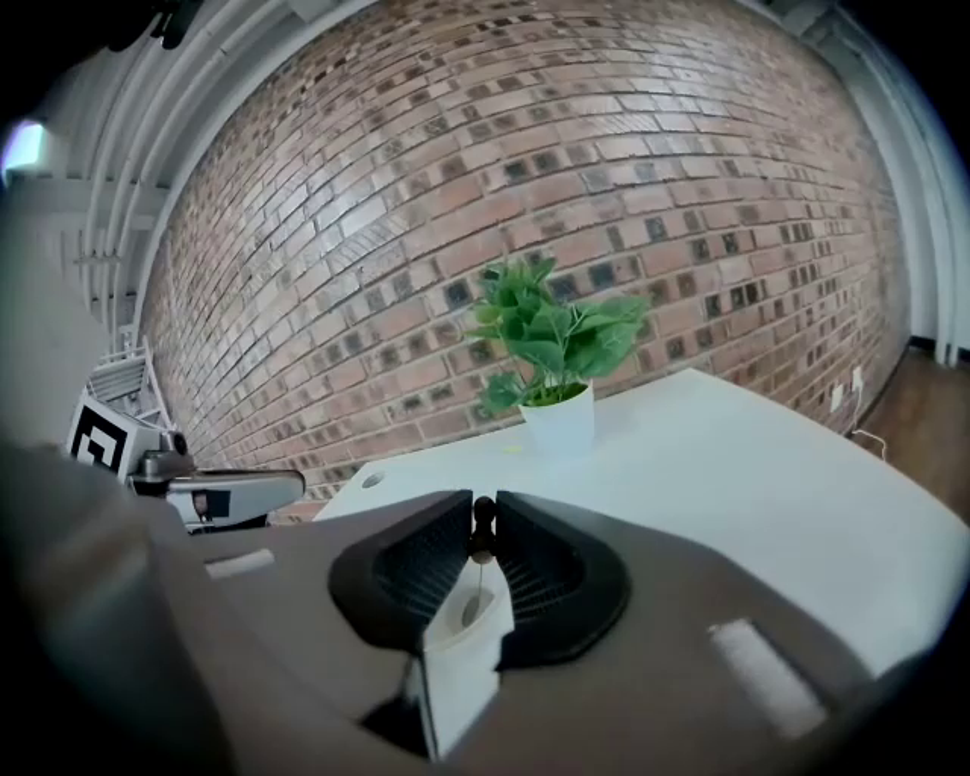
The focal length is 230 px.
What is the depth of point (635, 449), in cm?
26.9
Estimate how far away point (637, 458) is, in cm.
25.3
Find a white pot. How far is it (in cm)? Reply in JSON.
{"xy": [561, 426], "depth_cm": 28.3}
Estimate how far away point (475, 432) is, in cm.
49.0
